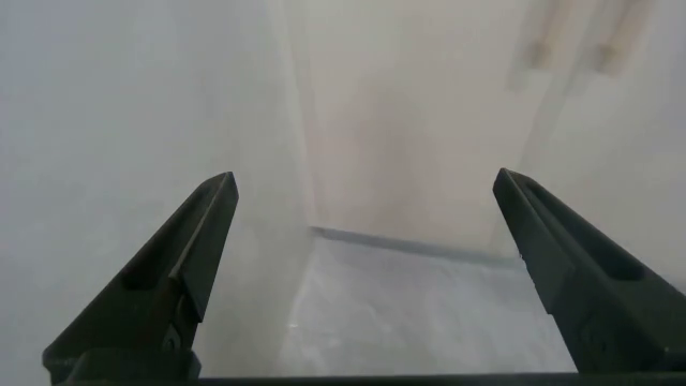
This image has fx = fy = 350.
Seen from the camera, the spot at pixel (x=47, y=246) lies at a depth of 0.28 m.
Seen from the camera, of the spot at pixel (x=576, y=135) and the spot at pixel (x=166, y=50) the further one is the spot at pixel (x=576, y=135).
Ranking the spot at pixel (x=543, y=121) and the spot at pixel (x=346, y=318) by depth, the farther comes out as the spot at pixel (x=346, y=318).
